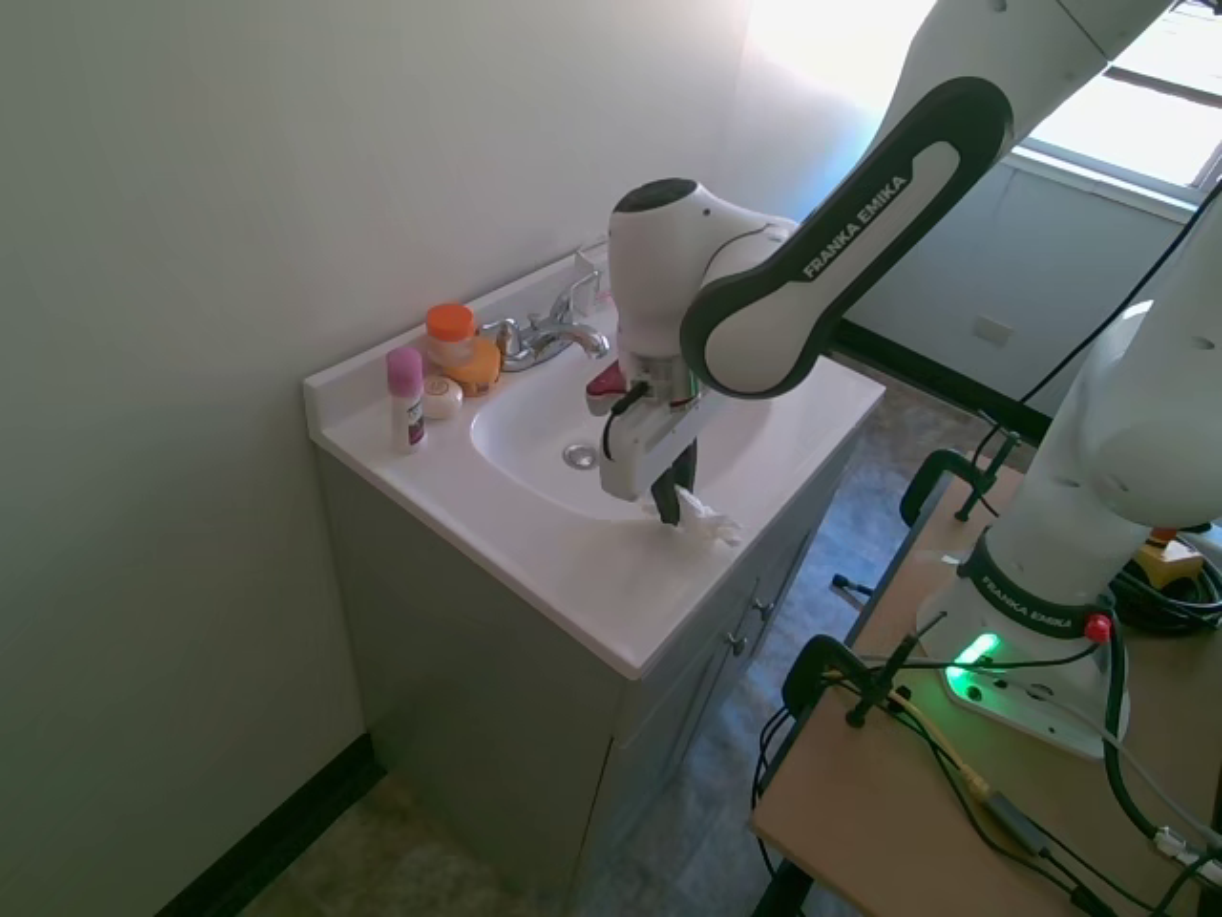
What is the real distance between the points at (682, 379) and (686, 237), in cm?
12.6
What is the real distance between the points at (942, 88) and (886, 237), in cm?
8.8
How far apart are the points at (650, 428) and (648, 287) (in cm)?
12.9
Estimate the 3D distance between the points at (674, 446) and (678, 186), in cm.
24.2
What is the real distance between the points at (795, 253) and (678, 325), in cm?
15.3
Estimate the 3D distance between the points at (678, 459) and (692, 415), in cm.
6.6
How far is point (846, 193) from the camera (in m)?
0.47
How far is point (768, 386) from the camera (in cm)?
54.2
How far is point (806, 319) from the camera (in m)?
0.51
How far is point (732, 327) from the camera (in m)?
0.52
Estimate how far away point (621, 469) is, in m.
0.67
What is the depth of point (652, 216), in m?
0.58
